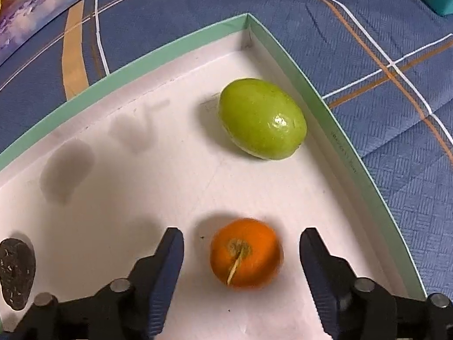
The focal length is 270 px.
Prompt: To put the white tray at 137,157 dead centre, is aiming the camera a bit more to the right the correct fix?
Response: No.

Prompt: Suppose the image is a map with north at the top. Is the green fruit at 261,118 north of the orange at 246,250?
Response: Yes.

